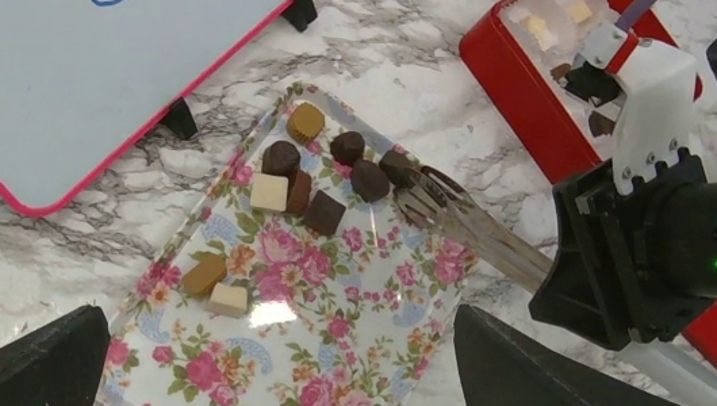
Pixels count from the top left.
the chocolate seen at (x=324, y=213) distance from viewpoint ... 17.7 inches
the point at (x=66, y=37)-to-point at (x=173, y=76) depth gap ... 2.8 inches
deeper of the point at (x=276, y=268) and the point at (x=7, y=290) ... The point at (x=276, y=268)
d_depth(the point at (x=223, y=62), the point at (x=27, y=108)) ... 5.6 inches
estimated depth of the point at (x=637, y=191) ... 12.2 inches
